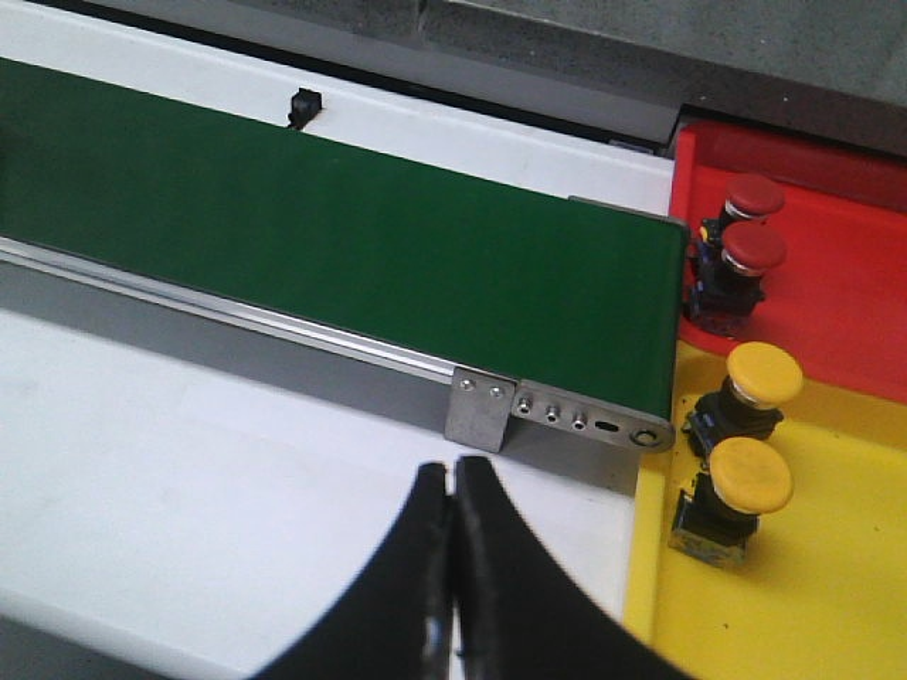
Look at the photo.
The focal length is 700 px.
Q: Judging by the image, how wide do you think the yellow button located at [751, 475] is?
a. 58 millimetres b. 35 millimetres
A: b. 35 millimetres
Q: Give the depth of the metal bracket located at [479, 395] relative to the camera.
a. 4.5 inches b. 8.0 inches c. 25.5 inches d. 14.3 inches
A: d. 14.3 inches
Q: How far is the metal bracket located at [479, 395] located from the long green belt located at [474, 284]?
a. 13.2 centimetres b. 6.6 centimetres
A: b. 6.6 centimetres
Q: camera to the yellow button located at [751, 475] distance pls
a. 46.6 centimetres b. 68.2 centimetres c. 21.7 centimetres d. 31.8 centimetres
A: d. 31.8 centimetres
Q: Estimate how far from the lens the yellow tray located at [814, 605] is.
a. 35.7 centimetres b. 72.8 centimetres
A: a. 35.7 centimetres
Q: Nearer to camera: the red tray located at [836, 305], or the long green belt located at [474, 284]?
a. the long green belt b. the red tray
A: a. the long green belt
